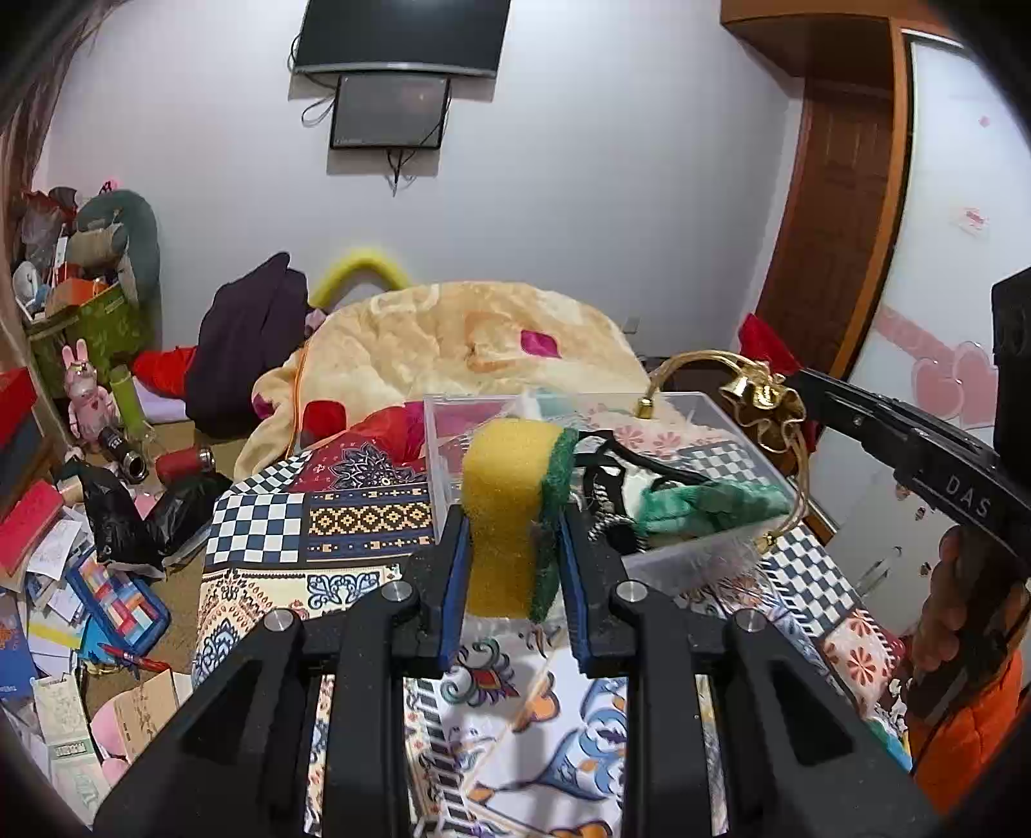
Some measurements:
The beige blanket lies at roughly 72.5 cm from the camera.
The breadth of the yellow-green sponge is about 2.6 cm.
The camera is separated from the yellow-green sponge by 10.5 cm.
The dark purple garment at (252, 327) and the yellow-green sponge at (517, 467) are 78.6 cm apart.
